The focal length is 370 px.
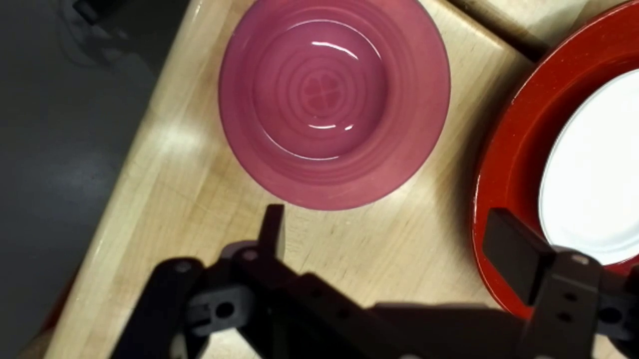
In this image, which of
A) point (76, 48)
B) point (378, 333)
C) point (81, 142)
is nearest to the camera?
point (378, 333)

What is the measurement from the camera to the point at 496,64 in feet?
0.80

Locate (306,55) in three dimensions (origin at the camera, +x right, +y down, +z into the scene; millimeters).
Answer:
(-8, -73, 215)

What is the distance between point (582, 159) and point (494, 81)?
9.7cm

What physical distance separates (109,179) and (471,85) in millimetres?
1191

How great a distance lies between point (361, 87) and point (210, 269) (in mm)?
155

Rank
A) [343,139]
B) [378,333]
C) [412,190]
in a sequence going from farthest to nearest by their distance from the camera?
[412,190], [343,139], [378,333]

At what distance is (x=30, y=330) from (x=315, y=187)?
5.011ft

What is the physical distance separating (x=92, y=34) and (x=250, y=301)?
1193 mm

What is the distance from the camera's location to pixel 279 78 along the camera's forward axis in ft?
0.71

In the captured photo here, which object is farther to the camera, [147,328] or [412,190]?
[412,190]

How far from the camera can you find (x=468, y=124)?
25.3 cm

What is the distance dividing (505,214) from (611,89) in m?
0.17

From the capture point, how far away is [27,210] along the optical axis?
1.15 metres

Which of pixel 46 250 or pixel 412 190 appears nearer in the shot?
pixel 412 190

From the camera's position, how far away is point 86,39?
1029 mm

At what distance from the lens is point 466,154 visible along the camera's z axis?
0.26 metres

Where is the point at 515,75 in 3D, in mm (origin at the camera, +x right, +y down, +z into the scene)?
(133, -71, 249)

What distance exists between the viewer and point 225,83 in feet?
0.64

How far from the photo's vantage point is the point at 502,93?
0.825 feet

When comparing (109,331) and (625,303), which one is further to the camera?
(109,331)

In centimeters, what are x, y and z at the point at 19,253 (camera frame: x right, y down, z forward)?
(-96.6, 23.8, 117.9)

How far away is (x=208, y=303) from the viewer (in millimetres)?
106
